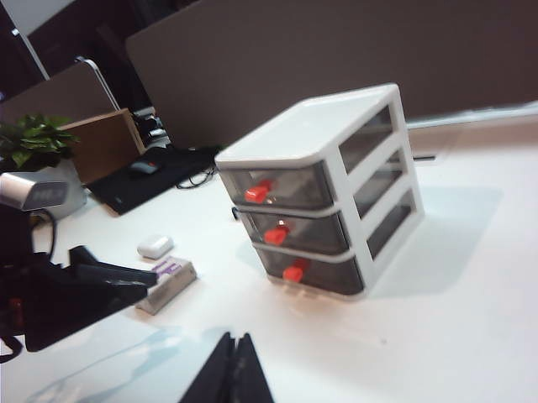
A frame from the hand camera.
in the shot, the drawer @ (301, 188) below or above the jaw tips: above
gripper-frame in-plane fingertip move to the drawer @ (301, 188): right by 2.7 centimeters / down by 7.6 centimeters
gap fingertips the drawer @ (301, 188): 22.9 centimeters
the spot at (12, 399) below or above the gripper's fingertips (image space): below
